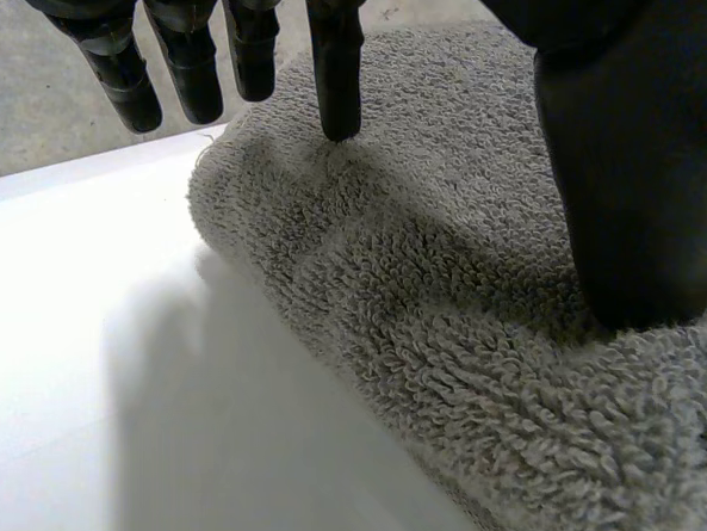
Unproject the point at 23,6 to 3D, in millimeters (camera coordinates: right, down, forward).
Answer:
(-365, -286, 507)

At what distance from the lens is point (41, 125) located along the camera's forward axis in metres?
0.552

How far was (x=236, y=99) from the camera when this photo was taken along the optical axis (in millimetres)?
657

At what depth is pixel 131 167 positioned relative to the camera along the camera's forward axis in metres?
0.483

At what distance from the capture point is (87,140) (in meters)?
0.581

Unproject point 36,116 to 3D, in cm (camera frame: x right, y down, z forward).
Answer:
(-37.7, -17.7, 54.6)

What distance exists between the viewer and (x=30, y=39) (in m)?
0.520

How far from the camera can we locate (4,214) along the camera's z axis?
39.1 cm

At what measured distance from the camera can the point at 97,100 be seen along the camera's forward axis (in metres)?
0.573

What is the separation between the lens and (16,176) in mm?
534

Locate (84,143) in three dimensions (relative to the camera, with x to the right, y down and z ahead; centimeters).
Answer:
(-33.9, -15.3, 58.0)

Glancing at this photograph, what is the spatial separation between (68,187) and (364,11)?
1.655 feet

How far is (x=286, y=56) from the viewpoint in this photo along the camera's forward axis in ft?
2.209
